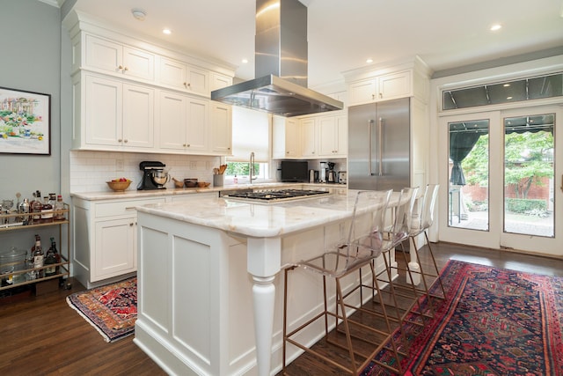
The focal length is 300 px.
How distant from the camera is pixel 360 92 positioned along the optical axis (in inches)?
180

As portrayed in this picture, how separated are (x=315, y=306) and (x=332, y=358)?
1.08 ft

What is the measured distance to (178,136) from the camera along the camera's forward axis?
148 inches

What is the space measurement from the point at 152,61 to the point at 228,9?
1.20 metres

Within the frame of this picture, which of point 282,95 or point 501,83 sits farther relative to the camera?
point 501,83

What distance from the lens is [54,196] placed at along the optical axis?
9.43 ft

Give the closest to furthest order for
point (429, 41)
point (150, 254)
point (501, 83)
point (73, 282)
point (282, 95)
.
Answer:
point (150, 254)
point (282, 95)
point (73, 282)
point (429, 41)
point (501, 83)

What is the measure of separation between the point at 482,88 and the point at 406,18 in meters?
2.17

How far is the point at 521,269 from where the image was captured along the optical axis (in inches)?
137

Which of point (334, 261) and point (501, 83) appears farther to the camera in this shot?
point (501, 83)

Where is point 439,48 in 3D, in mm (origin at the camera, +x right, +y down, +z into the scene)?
(2022, -1780, 3791)

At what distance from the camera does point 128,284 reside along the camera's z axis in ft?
9.60

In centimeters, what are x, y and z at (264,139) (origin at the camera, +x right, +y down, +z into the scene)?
(-32, -89, 546)

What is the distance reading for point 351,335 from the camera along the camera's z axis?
2.08 m

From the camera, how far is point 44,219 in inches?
110

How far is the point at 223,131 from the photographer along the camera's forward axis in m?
4.32

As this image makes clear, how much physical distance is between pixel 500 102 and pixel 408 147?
1.51m

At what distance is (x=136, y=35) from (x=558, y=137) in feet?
17.6

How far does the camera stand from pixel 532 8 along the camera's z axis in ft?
9.39

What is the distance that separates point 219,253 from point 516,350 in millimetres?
2041

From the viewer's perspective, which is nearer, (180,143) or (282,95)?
(282,95)

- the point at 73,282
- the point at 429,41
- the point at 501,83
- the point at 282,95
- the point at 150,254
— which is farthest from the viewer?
the point at 501,83

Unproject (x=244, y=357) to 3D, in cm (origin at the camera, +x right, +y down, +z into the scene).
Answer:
(-20, 89, 154)
